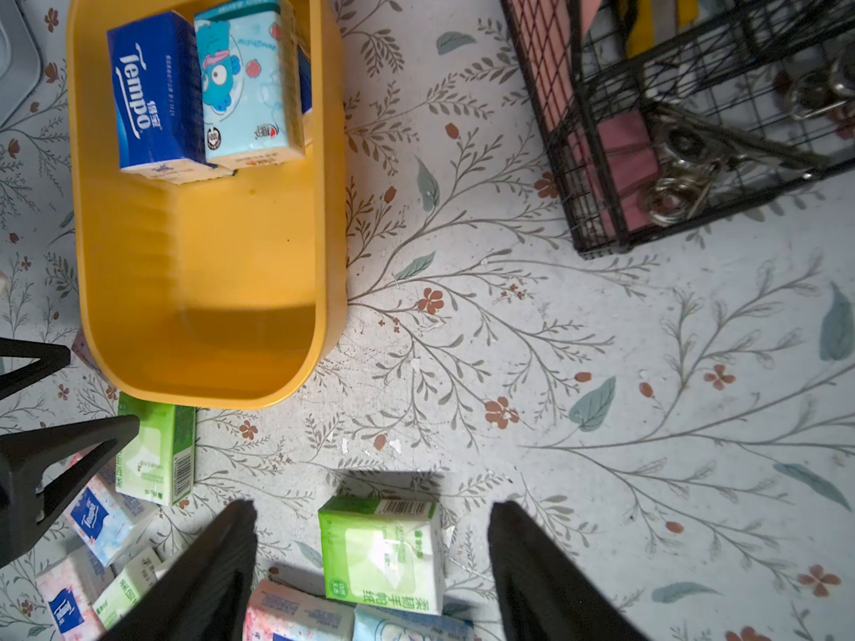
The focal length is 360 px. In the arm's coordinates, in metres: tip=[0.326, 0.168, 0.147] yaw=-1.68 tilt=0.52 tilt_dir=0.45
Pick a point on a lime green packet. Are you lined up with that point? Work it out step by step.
Lime green packet: pixel (379, 535)
Going straight down, the gripper lands at: (443, 393)
Gap right in the image ≈ -0.033 m
Gap up in the image ≈ -0.077 m
Image right, in the arm's axes = (cos(yaw), sin(yaw)) = (cos(-1.68), sin(-1.68)) = (-0.109, -0.994)
Image up, in the arm's axes = (-sin(yaw), cos(yaw)) = (0.994, -0.109)
Move = gap right × image right + gap up × image up = -0.033 × (-0.109, -0.994) + (-0.077) × (0.994, -0.109) = (-0.073, 0.041) m
Target = tip + move = (0.326, 0.168) + (-0.073, 0.041) = (0.253, 0.209) m
Length of the move = √((-0.073)² + 0.041²) = 0.084 m
Lined up (within 0.02 m)? 0.084 ≥ 0.02, so no
